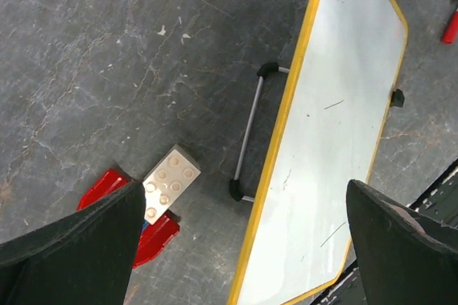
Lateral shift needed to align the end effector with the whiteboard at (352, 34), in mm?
Right 87 mm.

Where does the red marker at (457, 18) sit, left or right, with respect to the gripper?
Right.

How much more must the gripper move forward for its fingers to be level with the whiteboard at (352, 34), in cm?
16.4 cm.

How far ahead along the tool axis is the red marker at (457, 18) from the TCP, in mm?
303 mm.

